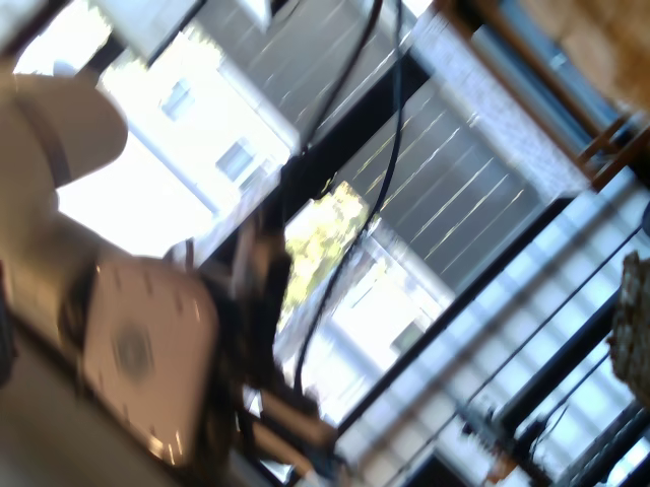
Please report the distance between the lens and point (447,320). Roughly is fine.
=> 263 centimetres
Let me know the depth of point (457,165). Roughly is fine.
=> 294 centimetres
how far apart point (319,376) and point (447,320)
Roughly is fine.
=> 71 centimetres
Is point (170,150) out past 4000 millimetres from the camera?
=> Nope
